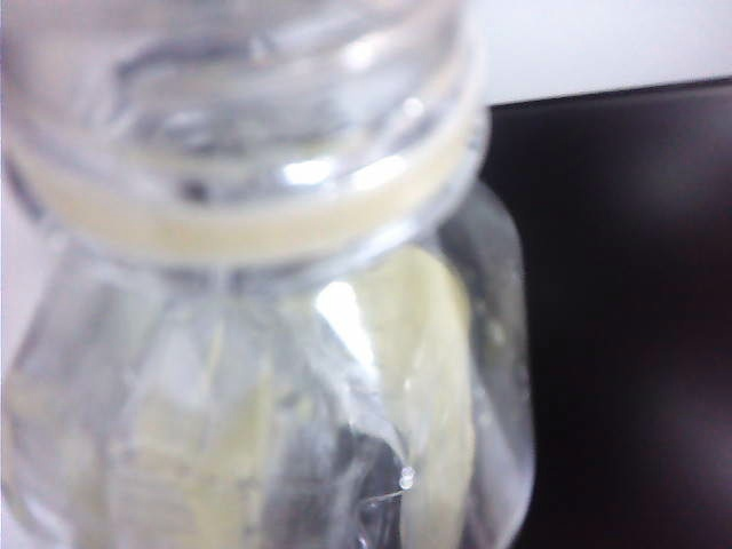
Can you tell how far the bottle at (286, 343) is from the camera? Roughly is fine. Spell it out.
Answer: Twenty centimetres
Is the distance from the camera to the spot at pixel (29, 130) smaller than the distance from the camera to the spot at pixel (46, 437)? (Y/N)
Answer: N
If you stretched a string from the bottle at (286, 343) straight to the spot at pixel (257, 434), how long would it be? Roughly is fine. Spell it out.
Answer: Four centimetres
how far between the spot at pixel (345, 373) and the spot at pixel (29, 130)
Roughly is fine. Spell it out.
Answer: Seventeen centimetres
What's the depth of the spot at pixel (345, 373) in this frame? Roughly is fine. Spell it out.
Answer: Twenty centimetres
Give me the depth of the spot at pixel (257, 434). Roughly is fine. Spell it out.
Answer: Nineteen centimetres
